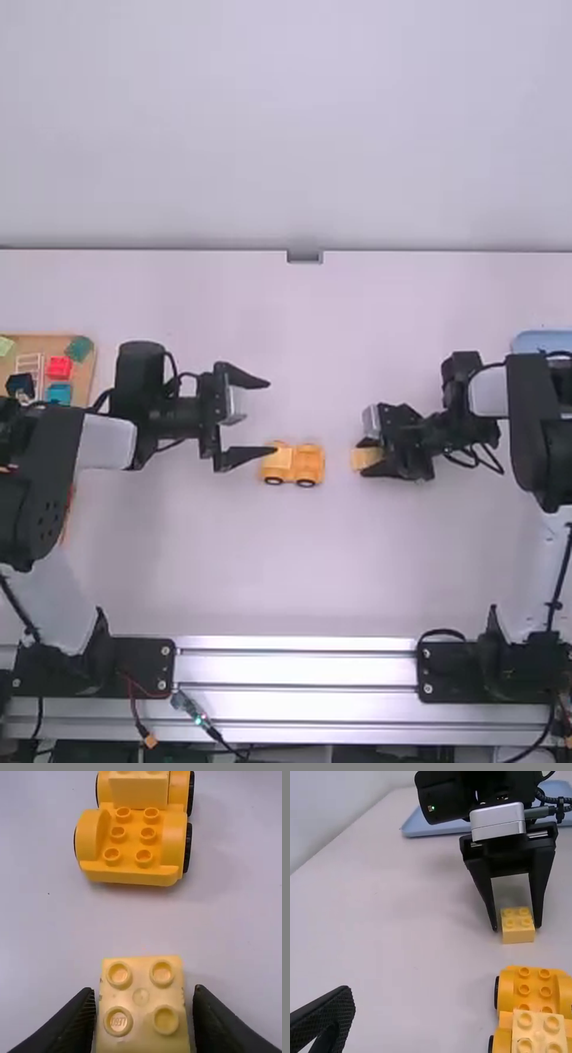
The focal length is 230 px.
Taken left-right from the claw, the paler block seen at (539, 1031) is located 5 cm to the right.
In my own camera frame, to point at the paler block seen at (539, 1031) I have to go down.
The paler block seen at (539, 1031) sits 14 cm from the camera.
